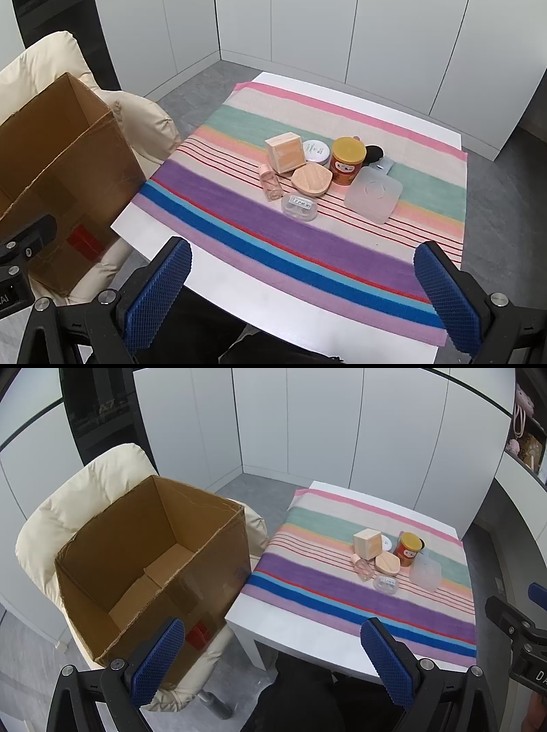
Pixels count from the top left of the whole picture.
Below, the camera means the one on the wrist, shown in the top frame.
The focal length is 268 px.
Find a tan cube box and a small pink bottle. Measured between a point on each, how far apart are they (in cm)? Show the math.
Tan cube box: pixel (285, 152), depth ≈ 43.4 cm
Small pink bottle: pixel (270, 187), depth ≈ 43.8 cm
Gap across the image ≈ 6.2 cm
Depth gap = 43.8 - 43.4 = 0.4 cm
Distance = √(gap across the image² + depth gap²) = √(6.2² + 0.4²) = 6.2 cm
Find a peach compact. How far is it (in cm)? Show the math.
Location: (311, 180)
Edges: (294, 171), (328, 188)
Size in the image = √((328 - 294)² + (188 - 171)²) = 38 px
Physical size ≈ 6.5 cm
Distance = focal length × physical size / size in the image = 268 × 6.5 / 38 = 45.8 cm
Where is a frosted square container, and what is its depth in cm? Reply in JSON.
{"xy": [373, 200], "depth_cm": 40.9}
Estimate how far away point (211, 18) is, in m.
1.45
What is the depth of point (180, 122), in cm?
125.9
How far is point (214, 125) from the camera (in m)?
0.54
